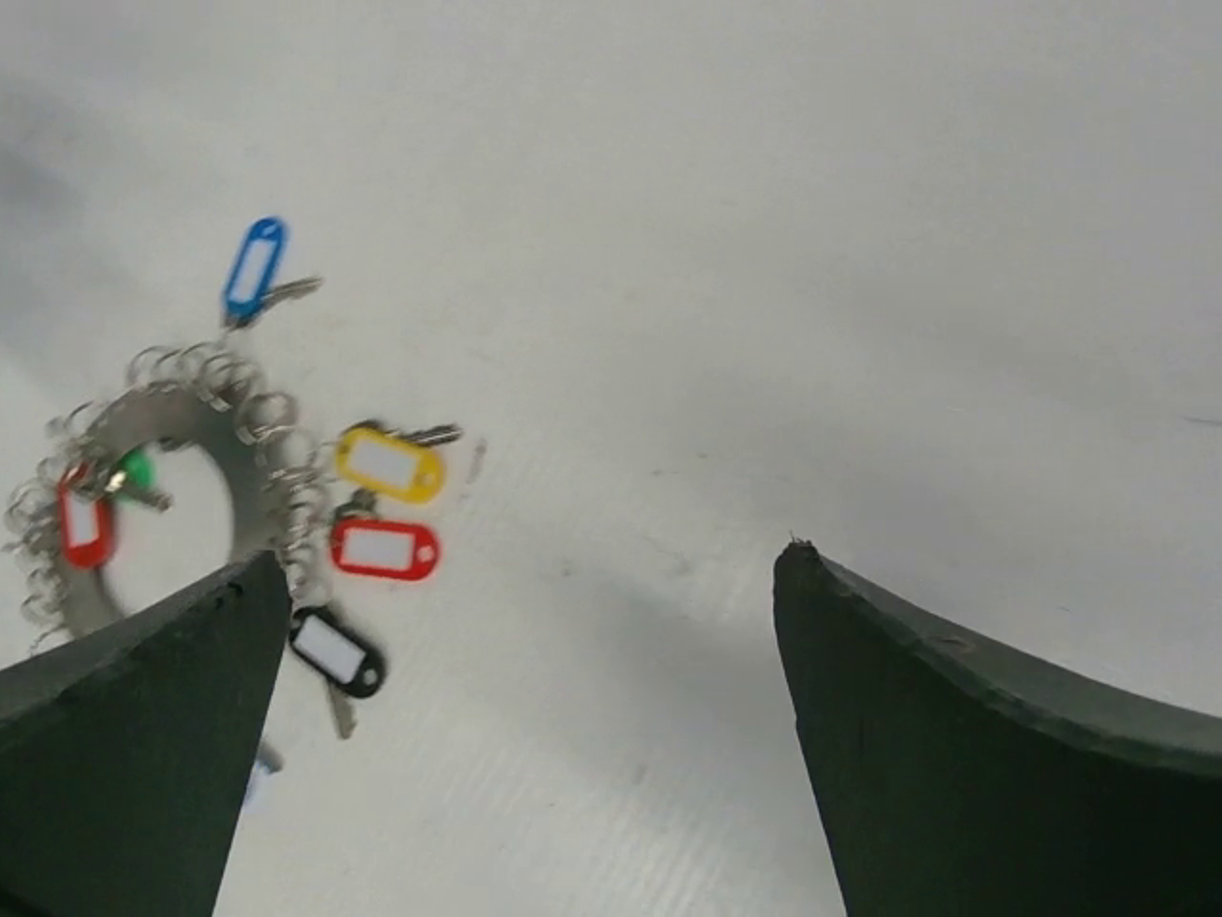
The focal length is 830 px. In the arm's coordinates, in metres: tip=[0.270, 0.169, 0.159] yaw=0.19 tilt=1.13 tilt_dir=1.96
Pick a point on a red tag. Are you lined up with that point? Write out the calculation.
Red tag: pixel (380, 549)
Spot straight below the gripper: (698, 598)
Gap right in the picture: about -0.124 m
Gap up in the picture: about 0.023 m
Picture right, in the arm's axes = (cos(yaw), sin(yaw)) = (cos(0.19), sin(0.19)) = (0.982, 0.189)
Picture up, in the arm's axes = (-sin(yaw), cos(yaw)) = (-0.189, 0.982)
Move = gap right * picture right + gap up * picture up = -0.124 * (0.982, 0.189) + 0.023 * (-0.189, 0.982) = (-0.126, -0.001) m
Target = tip + move = (0.270, 0.169) + (-0.126, -0.001) = (0.144, 0.168) m
Distance to move = sqrt((-0.126)^2 + (-0.001)^2) = 0.126 m
Lined up (within 0.02 m)? 0.126 >= 0.02, so no
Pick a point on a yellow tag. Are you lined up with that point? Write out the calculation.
Yellow tag: pixel (390, 467)
Spot straight below the gripper: (698, 598)
Gap right in the picture: about -0.121 m
Gap up in the picture: about 0.056 m
Picture right, in the arm's axes = (cos(yaw), sin(yaw)) = (cos(0.19), sin(0.19)) = (0.982, 0.189)
Picture up, in the arm's axes = (-sin(yaw), cos(yaw)) = (-0.189, 0.982)
Move = gap right * picture right + gap up * picture up = -0.121 * (0.982, 0.189) + 0.056 * (-0.189, 0.982) = (-0.129, 0.032) m
Target = tip + move = (0.270, 0.169) + (-0.129, 0.032) = (0.141, 0.201) m
Distance to move = sqrt((-0.129)^2 + 0.032^2) = 0.133 m
Lined up (within 0.02 m)? 0.133 >= 0.02, so no
